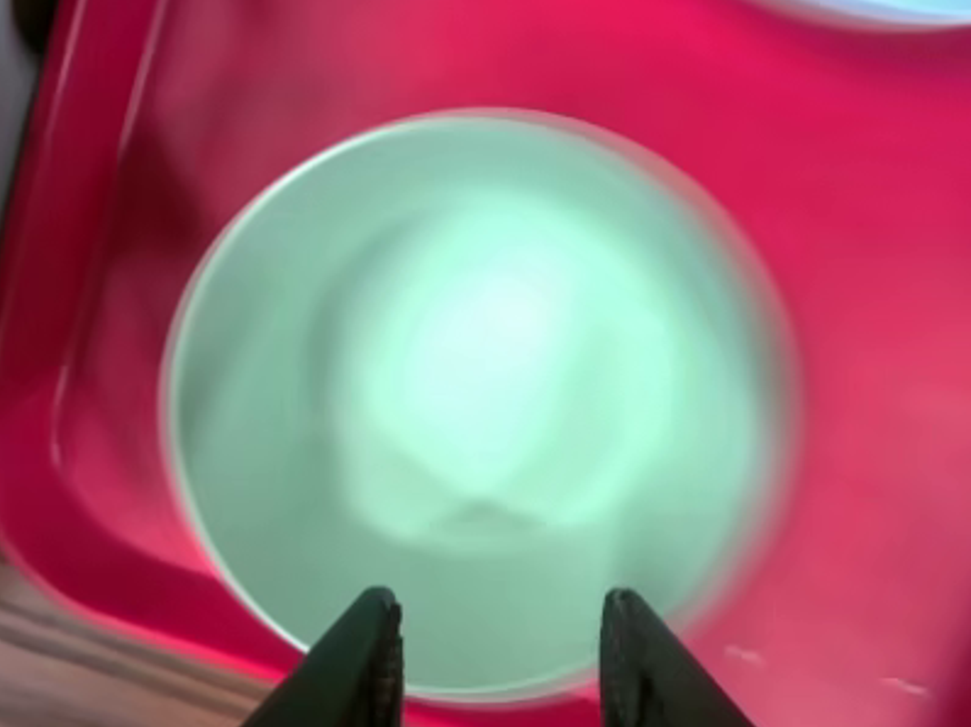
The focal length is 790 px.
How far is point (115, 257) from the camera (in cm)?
20.4
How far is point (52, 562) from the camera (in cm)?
20.6
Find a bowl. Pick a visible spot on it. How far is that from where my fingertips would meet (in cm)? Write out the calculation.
Where the fingertips would meet: pixel (498, 624), depth ≈ 9.5 cm
Bowl: pixel (469, 396), depth ≈ 20.9 cm
Ahead = object depth − fingertip depth = 20.9 − 9.5 = 11.4 cm
Right of the fingertips ≈ -0.8 cm
Down from the fingertips ≈ -1.8 cm
Straight-line distance = √(ahead² + right² + down²) = √(11.4² + (-0.8)² + (-1.8)²) = 11.6 cm
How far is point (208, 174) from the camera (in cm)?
20.1
